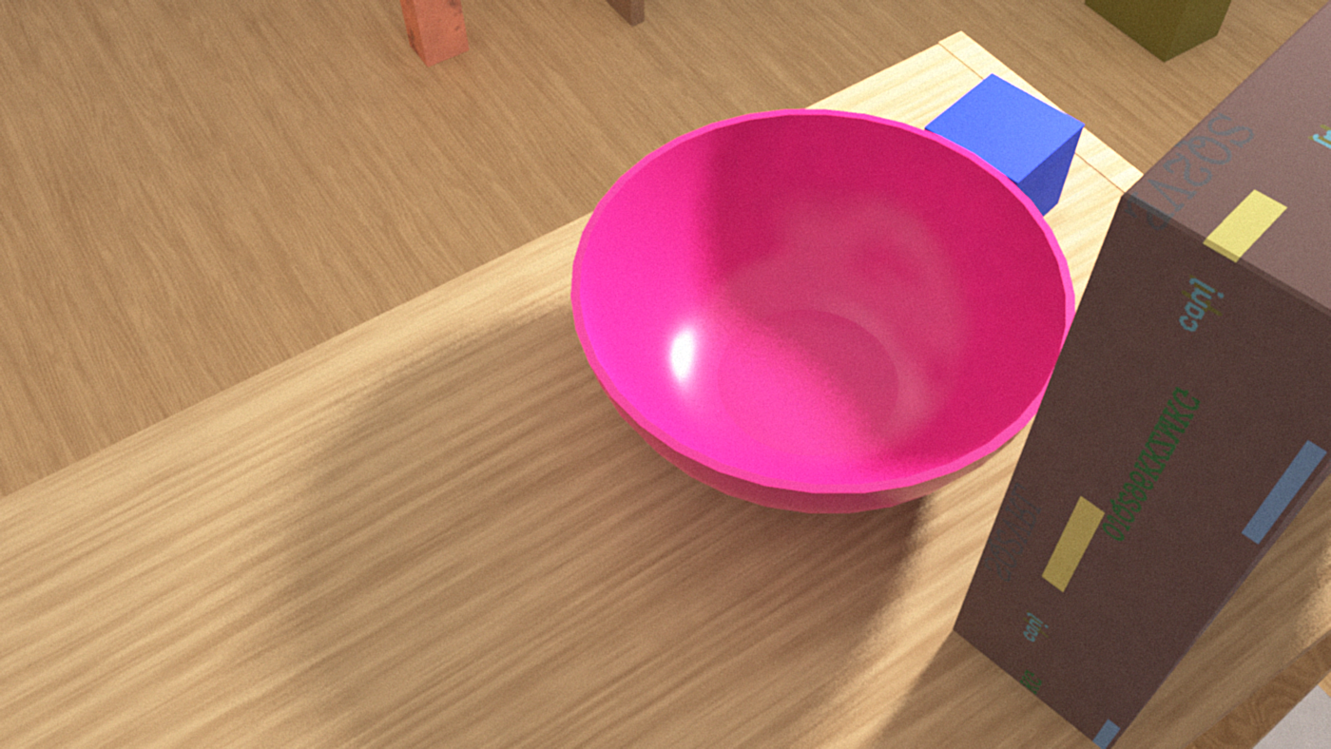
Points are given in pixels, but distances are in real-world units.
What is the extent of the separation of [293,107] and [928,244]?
88.62 inches

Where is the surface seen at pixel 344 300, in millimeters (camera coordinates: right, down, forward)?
(-560, -129, 2200)

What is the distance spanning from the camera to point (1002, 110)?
480 millimetres

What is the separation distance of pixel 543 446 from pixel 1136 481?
0.707ft

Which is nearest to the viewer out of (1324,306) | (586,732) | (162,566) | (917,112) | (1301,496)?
(1324,306)

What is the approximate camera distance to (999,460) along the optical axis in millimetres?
437

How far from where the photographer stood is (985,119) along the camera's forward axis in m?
0.477

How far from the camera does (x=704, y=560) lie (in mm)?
416

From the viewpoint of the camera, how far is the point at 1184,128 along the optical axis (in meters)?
2.423

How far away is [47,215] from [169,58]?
45.7cm

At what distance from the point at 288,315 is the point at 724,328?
72.64 inches

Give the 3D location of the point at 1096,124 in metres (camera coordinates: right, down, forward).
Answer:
(0.832, -0.482, 2.433)

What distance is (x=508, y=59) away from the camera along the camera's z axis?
257.5 centimetres

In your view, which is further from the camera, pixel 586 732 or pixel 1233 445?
pixel 586 732

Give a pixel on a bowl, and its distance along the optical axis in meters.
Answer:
(820, 308), 0.473 meters

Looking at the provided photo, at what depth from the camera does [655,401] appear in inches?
17.02

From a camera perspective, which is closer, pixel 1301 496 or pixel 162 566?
pixel 1301 496

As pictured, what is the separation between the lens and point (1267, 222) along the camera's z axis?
23.7cm
